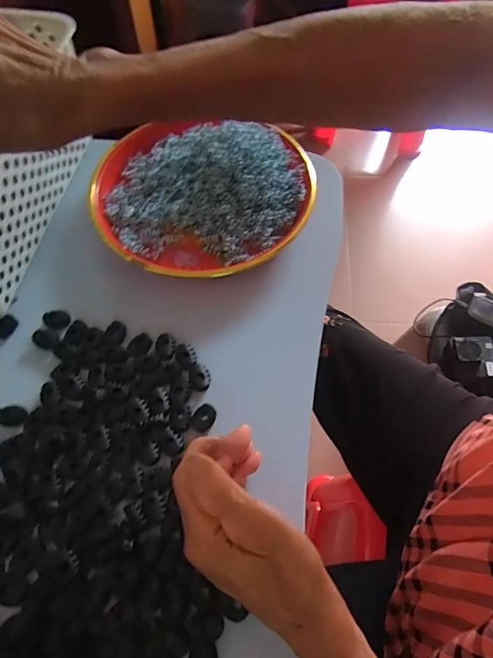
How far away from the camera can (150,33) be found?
4.429 feet

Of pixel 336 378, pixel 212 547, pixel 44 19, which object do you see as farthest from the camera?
pixel 336 378

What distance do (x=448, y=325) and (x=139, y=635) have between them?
0.720 metres

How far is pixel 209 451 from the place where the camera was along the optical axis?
279 mm

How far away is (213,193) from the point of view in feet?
1.374

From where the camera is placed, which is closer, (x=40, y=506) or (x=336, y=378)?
(x=40, y=506)

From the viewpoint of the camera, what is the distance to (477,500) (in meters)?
0.298

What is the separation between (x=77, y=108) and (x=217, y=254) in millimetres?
190

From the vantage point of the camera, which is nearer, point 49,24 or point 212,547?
point 212,547

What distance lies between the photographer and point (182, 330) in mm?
369

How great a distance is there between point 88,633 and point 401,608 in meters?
0.240

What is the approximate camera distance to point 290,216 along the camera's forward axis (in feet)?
1.359

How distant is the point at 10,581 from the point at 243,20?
2.016m

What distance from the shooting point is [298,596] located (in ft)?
0.729

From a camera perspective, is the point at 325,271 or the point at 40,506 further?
the point at 325,271

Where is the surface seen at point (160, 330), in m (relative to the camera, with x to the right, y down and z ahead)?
(-0.075, 0.002, 0.367)

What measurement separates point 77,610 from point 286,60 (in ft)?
1.163

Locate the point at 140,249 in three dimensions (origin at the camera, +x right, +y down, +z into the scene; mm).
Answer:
(-103, -77, 407)

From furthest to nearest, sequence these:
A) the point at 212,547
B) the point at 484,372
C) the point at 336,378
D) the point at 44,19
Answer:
the point at 484,372, the point at 336,378, the point at 44,19, the point at 212,547

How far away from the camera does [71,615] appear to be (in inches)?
10.43

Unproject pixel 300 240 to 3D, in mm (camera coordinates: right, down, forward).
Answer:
(51, -84, 399)

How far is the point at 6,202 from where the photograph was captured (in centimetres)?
34.8

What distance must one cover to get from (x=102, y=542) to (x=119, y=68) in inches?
11.57
